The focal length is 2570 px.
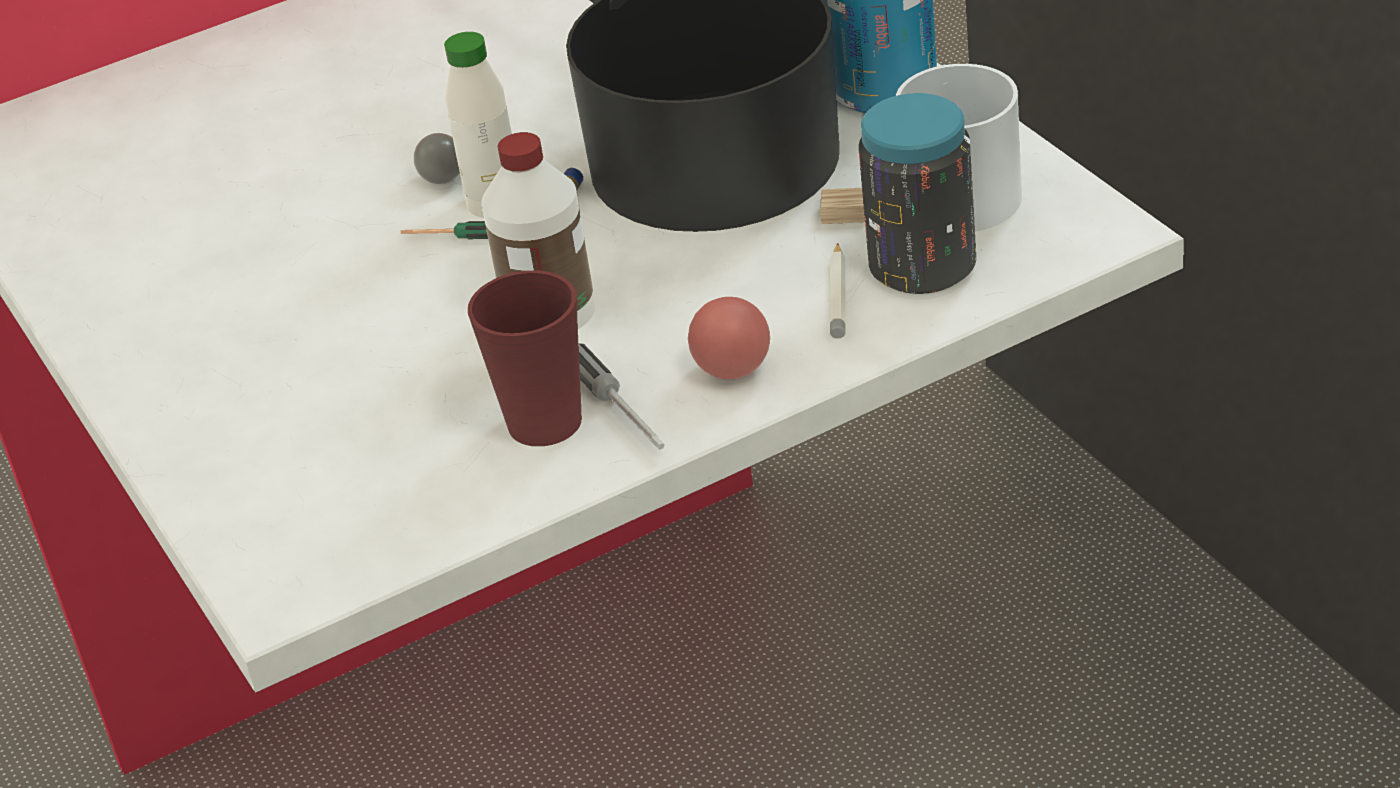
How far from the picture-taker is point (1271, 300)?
2.411 metres

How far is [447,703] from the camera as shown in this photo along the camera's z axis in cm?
266.0

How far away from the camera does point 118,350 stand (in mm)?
1885

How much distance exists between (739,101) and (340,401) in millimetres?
357

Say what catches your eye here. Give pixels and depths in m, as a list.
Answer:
- bottle (536, 219): 1.775 m
- ball (436, 158): 1.985 m

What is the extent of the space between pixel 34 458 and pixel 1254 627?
3.987ft

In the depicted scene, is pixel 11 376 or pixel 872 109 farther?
pixel 11 376

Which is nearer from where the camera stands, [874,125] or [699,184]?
[874,125]

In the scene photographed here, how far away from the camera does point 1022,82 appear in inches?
104.91

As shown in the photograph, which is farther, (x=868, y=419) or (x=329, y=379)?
(x=868, y=419)

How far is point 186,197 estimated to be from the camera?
6.690 feet

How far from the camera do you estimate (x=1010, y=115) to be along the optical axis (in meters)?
1.842

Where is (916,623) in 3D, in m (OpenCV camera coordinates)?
(0.225, 0.238, 2.675)

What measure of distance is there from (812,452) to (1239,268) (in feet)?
2.091

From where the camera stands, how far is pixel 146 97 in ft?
7.121

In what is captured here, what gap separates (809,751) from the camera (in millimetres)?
2549

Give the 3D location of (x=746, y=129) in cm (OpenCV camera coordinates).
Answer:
(3.4, -19.2, 186.8)

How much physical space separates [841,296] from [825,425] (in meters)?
0.109
